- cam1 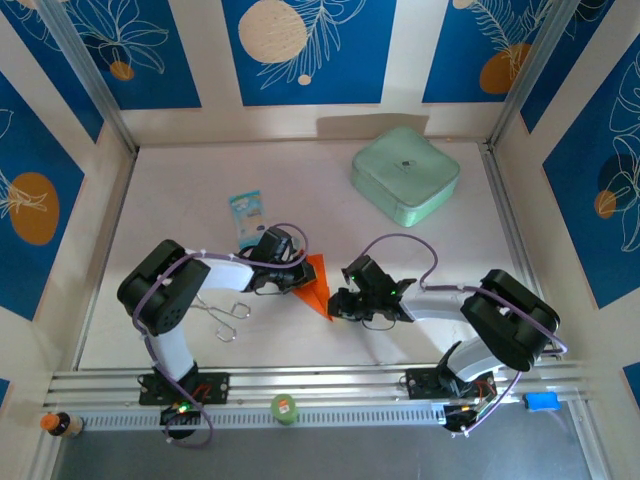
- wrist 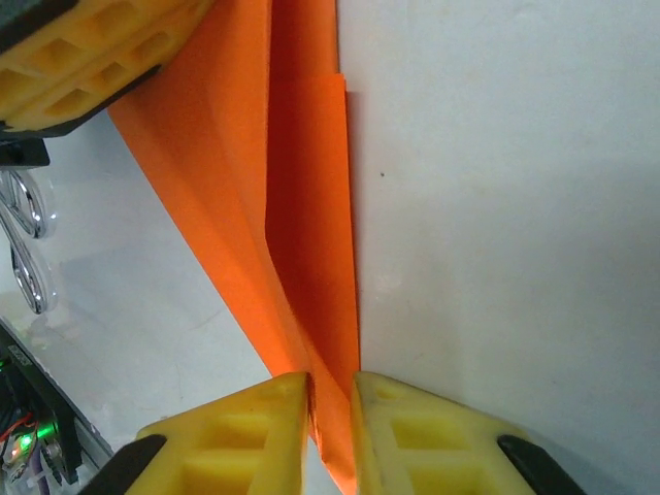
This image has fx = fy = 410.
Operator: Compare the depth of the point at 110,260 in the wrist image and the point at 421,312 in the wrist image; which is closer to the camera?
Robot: point at 421,312 in the wrist image
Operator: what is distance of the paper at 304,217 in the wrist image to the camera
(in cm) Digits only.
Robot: 8.7
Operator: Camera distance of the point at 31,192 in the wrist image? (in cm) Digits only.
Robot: 21.4
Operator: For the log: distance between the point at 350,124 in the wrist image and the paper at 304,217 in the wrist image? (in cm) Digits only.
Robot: 2.2
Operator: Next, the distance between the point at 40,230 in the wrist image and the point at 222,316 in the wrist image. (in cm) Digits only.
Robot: 16.1
